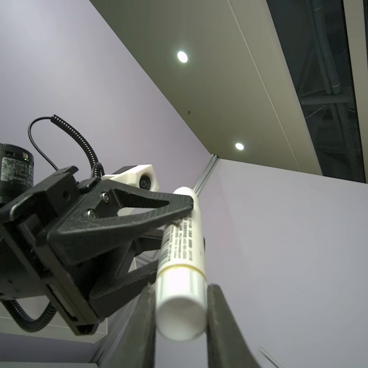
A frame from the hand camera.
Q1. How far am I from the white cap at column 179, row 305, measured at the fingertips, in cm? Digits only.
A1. 2.0

